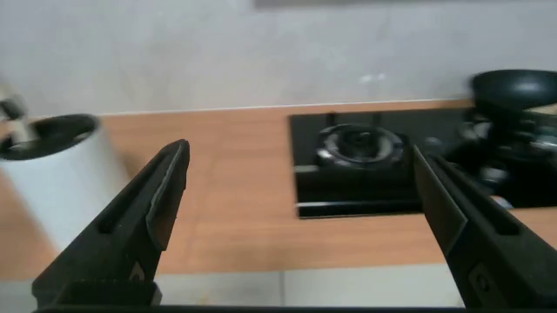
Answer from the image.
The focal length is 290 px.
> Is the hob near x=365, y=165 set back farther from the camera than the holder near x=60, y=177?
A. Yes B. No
A. Yes
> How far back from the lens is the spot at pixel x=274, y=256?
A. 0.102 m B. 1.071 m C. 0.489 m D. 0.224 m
C. 0.489 m
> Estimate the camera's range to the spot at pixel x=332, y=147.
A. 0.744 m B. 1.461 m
A. 0.744 m
